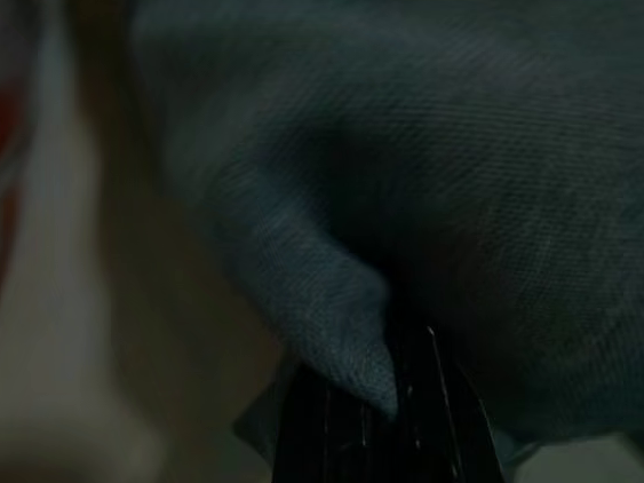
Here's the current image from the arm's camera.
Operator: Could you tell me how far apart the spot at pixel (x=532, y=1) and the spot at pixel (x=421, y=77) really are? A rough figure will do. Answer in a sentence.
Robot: The spot at pixel (x=421, y=77) lies at a distance from the spot at pixel (x=532, y=1) of about 2 cm.
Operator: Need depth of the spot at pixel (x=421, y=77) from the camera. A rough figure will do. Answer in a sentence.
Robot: Along the camera's viewing axis, the spot at pixel (x=421, y=77) is 6 cm out.
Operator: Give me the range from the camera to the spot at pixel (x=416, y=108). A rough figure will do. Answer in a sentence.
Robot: The estimated depth of the spot at pixel (x=416, y=108) from the camera is 6 cm.
